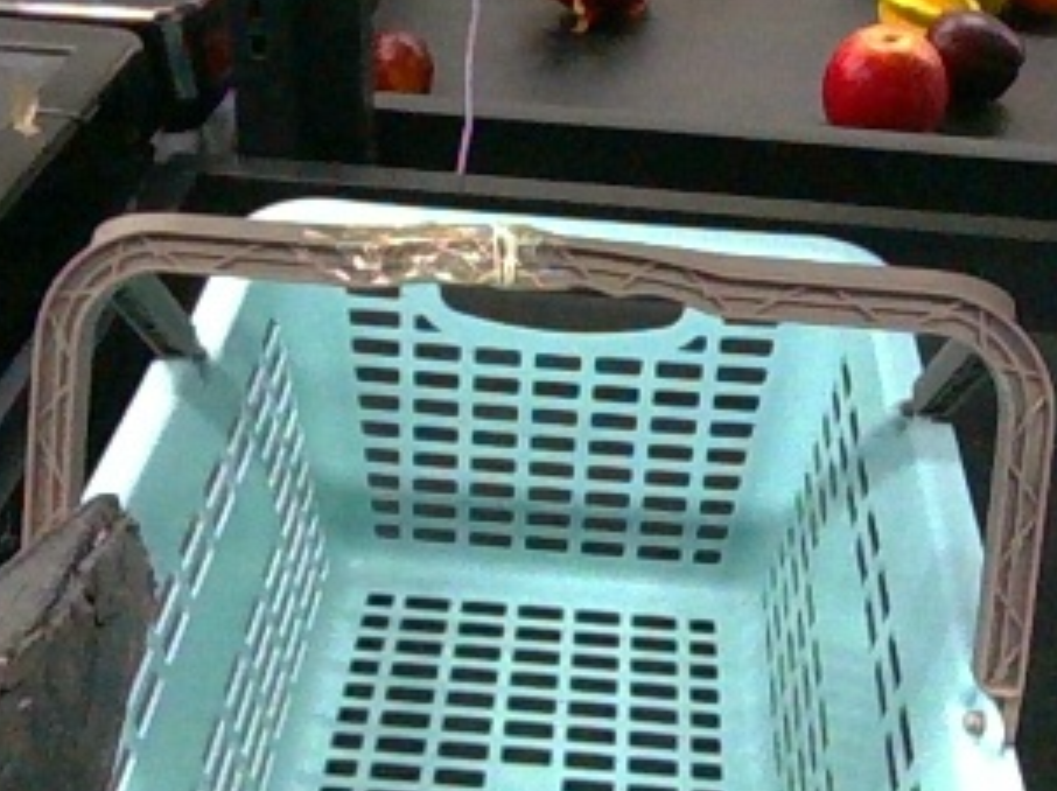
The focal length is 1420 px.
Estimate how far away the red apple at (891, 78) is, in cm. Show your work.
Real size ≈ 9.7 cm
Edges: (824, 78), (946, 78)
Size in the image = 946 - 824 = 122 px
Distance = focal length * real size / size in the image = 1420 * 9.7 / 122 = 112.9 cm
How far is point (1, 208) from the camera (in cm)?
73.6
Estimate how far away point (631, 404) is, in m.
0.66
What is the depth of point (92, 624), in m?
0.09
